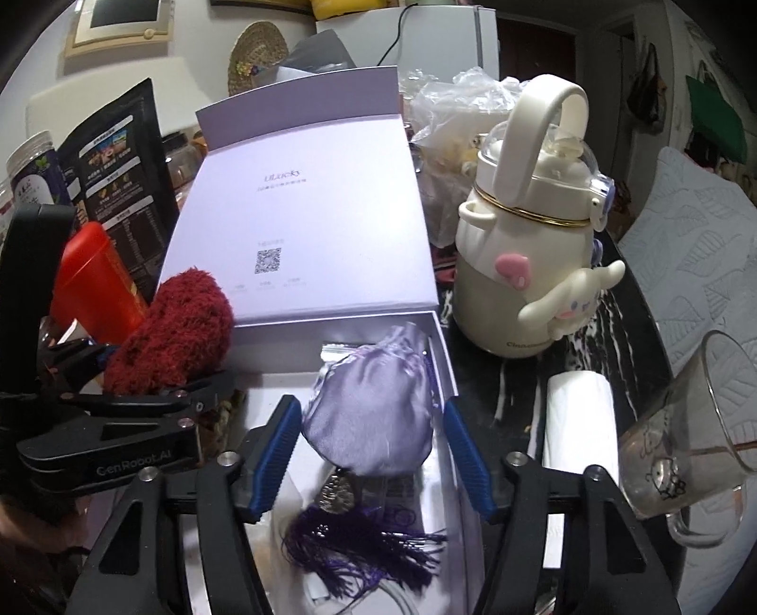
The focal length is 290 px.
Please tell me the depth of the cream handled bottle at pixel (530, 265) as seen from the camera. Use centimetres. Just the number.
14

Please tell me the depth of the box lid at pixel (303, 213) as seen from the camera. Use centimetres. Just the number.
21

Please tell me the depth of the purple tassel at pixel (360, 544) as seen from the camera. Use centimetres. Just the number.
11

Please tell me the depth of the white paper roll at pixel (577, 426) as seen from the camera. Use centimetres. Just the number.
14

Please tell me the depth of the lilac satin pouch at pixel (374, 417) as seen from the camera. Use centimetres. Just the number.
12

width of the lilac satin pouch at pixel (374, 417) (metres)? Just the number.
0.05

